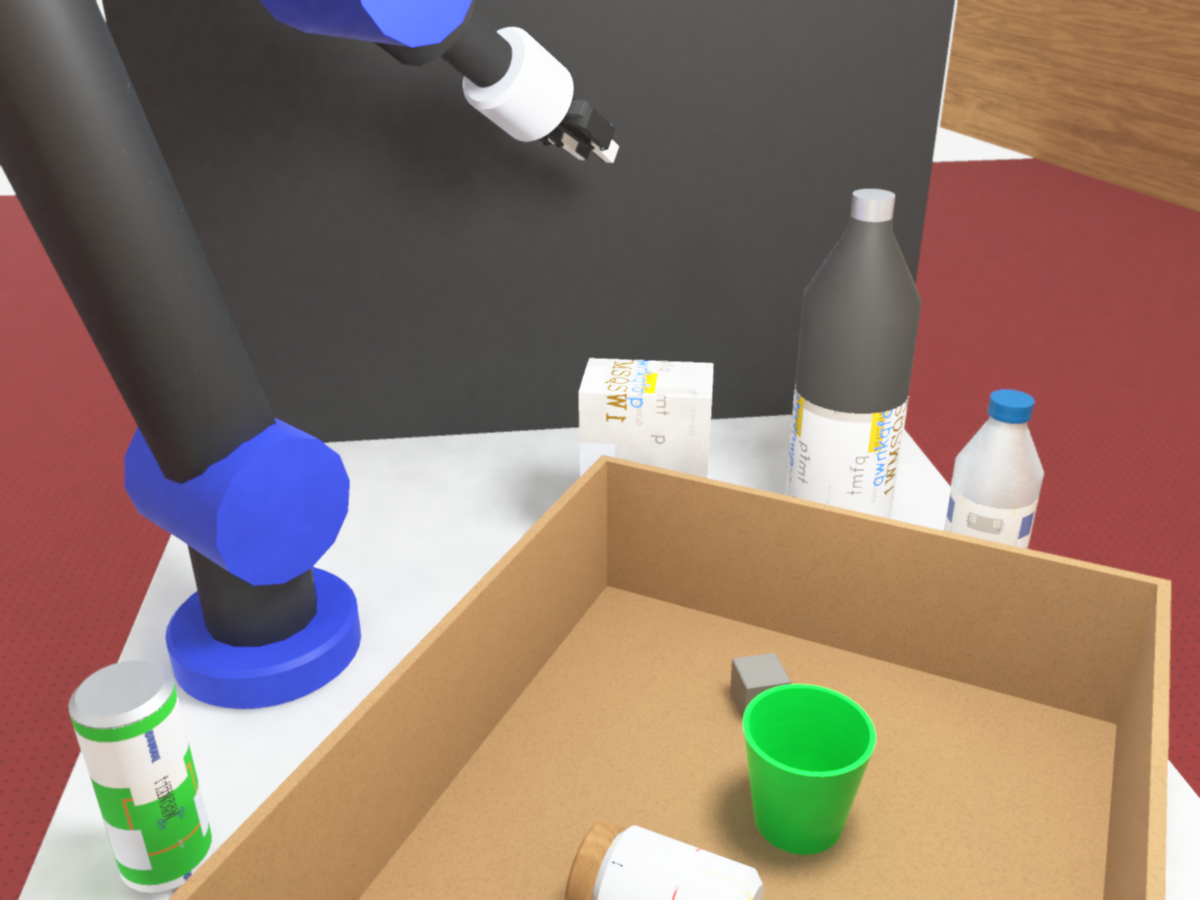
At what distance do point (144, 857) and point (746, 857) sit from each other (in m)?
0.345

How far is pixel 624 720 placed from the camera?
747mm

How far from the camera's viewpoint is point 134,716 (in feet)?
1.862

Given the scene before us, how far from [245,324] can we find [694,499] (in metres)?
0.500

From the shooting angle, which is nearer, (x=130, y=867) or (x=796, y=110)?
(x=130, y=867)

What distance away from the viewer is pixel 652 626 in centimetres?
83.9

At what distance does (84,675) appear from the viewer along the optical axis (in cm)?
186.1

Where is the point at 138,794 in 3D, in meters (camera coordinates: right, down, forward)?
(-0.250, 0.187, 0.587)

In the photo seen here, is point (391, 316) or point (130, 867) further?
point (391, 316)

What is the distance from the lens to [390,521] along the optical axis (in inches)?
38.62

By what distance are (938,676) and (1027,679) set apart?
0.061 metres

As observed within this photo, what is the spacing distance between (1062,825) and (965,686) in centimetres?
12.9

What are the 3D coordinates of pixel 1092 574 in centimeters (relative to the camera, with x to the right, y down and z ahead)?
(31.9, 8.1, 70.1)

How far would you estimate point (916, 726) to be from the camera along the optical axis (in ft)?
2.429

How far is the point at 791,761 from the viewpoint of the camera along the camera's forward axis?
682 mm

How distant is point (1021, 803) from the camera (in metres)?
0.679

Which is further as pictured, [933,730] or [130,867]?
[933,730]
